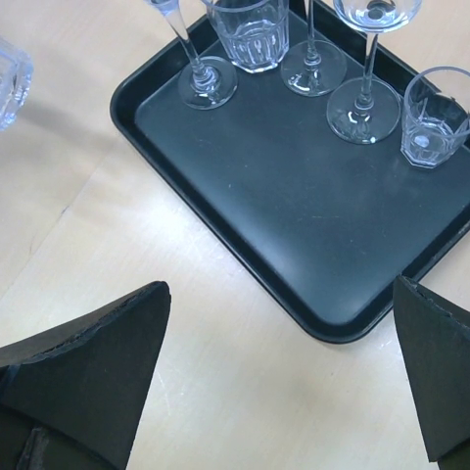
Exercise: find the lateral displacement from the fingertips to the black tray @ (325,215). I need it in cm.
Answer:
I'd say 3.5 cm to the right.
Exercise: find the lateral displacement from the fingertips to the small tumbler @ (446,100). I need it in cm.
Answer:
I'd say 13.6 cm to the right.
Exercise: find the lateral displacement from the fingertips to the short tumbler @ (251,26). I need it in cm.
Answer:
I'd say 3.2 cm to the left.
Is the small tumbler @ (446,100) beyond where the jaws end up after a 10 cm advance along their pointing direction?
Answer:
yes
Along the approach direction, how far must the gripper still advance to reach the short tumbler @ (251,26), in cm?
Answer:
29.1 cm forward.
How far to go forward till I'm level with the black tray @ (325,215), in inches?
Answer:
About 6.4 in.
